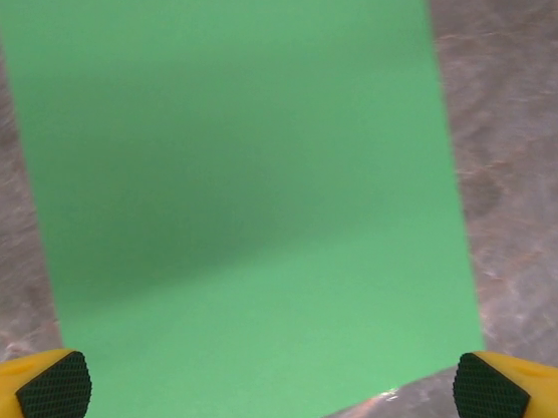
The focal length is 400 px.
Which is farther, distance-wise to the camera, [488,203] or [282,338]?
[488,203]

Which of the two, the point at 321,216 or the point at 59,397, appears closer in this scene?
the point at 59,397

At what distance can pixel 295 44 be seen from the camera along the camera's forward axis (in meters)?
0.18

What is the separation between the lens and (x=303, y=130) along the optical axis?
0.18 metres

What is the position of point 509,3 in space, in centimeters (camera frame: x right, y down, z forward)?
(12.8, -11.4, 22.6)

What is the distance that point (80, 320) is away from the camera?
140 millimetres

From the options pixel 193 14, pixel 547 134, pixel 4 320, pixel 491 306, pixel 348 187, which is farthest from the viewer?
pixel 547 134

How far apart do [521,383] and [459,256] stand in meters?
0.14

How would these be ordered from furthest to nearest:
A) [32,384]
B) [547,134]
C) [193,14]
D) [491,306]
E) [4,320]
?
[547,134], [491,306], [193,14], [4,320], [32,384]

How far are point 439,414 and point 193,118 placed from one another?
183 millimetres

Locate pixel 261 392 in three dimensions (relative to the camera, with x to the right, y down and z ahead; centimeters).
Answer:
(-0.7, 7.7, 16.2)

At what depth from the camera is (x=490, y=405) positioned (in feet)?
0.26

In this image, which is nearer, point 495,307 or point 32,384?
point 32,384

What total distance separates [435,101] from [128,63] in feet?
0.48

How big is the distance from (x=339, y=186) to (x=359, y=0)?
0.296 ft

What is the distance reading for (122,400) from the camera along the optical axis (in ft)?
0.47

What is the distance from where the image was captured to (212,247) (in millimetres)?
159

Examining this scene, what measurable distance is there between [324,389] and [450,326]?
0.07m

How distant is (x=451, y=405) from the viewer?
0.20m

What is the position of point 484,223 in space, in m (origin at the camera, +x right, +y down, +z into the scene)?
(0.108, 0.008, 0.210)

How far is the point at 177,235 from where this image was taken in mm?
154

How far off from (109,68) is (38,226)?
0.211 feet

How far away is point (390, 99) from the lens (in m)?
0.19
